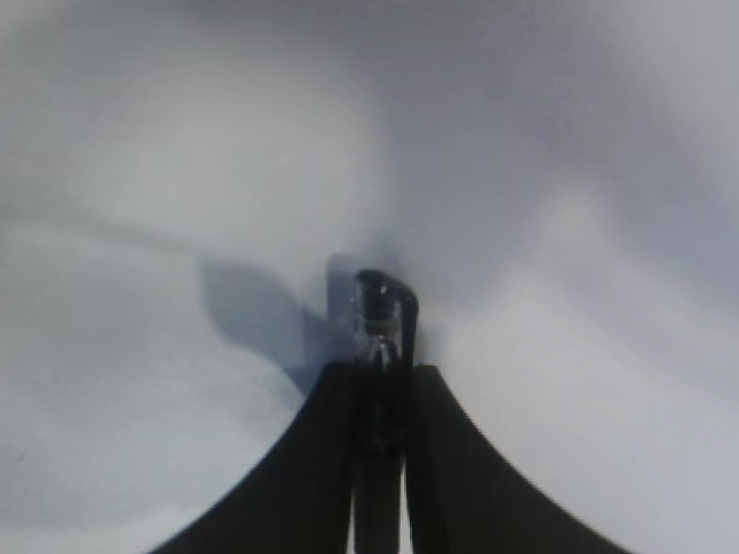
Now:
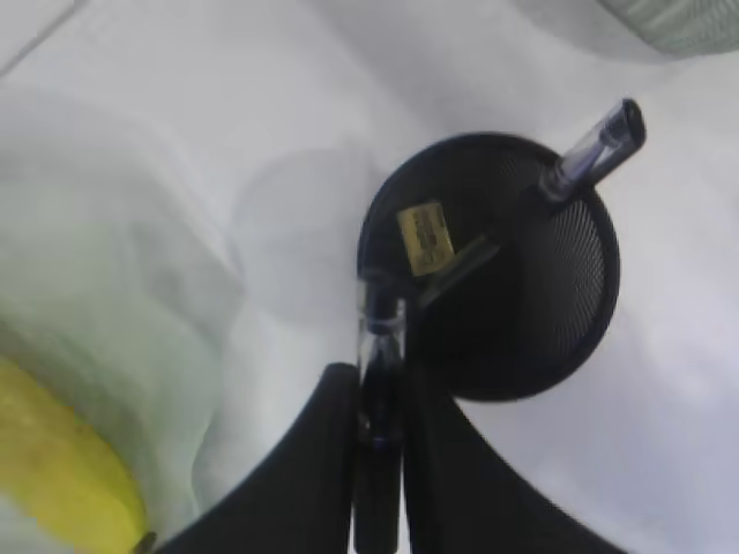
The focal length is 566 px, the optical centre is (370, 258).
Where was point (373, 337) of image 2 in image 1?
moved
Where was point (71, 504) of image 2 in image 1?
out of view
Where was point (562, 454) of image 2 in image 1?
[615, 184]
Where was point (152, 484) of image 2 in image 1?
out of view
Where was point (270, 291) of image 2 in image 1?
out of view
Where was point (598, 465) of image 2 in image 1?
[689, 208]
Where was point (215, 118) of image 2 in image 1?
out of view
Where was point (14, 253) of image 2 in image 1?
out of view
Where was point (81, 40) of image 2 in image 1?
out of view
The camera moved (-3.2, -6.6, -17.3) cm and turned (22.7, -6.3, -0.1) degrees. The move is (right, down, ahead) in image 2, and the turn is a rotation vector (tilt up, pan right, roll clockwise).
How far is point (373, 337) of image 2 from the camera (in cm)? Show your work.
Match in image 1: it moved, so can't triangulate
Depth ≈ 10.8 cm
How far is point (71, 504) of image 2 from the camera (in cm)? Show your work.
Match in image 1: out of view, so can't triangulate
Depth ≈ 22.6 cm
